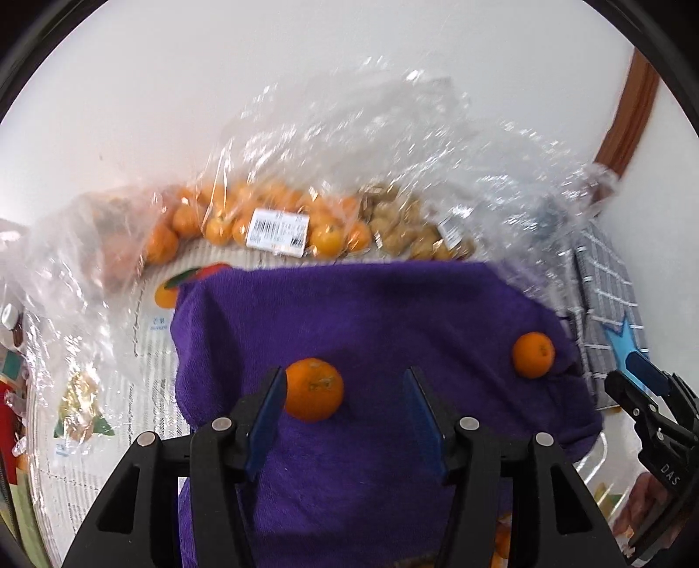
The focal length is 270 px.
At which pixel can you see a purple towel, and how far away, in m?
[371, 315], 0.225 m

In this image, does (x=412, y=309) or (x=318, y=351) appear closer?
(x=318, y=351)

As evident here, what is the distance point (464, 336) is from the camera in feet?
0.740

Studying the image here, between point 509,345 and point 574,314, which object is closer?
point 509,345

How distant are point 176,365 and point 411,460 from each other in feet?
0.633

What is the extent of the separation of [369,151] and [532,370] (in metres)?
0.264

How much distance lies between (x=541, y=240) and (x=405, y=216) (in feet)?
0.536

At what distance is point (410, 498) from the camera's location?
147mm

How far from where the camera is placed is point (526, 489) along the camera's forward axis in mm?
48

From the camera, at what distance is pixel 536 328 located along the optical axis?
9.07 inches

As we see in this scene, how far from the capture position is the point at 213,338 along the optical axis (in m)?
0.169

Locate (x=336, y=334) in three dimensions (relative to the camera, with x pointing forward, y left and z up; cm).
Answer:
(21.2, 0.7, -2.4)

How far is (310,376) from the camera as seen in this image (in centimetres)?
15.9

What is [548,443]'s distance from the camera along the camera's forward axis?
57mm

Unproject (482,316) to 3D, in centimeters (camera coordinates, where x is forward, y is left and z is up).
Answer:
(23.9, -13.5, -1.3)

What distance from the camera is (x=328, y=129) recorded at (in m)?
0.227

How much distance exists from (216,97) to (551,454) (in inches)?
14.30
